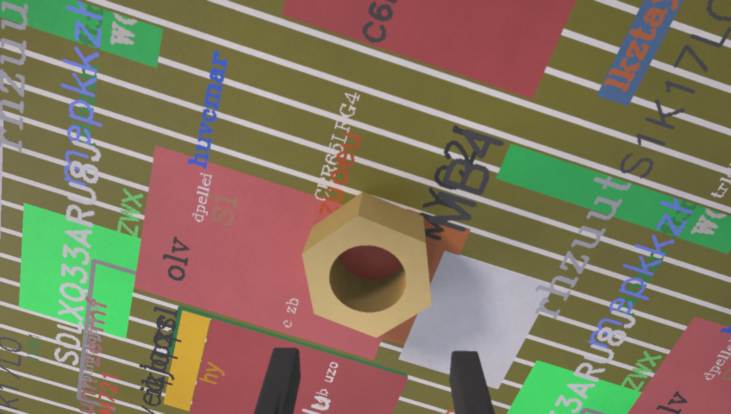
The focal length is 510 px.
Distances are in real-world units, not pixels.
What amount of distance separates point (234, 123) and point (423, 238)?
0.233ft

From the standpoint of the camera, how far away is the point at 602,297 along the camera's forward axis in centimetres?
18.1

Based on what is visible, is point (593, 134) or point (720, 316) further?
point (720, 316)

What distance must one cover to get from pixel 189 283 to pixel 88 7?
0.320 feet

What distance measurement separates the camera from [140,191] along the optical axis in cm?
17.7

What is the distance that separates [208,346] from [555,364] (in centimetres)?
13.4

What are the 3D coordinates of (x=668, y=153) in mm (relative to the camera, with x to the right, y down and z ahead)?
(95, -17, 160)

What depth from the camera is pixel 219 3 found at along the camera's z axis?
15.2 cm

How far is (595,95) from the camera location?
0.506 ft

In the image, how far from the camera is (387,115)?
0.161 metres

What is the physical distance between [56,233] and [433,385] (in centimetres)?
15.2

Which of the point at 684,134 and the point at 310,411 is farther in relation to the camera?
the point at 310,411

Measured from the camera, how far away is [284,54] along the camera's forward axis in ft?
0.512

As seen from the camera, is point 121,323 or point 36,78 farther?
point 121,323

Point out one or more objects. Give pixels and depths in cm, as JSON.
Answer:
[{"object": "nut", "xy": [355, 292], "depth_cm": 17.5}]

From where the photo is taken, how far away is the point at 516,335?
0.621 feet

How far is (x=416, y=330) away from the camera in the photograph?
19.2cm

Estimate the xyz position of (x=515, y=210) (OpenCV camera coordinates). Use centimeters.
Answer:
(5.0, 0.1, 17.0)
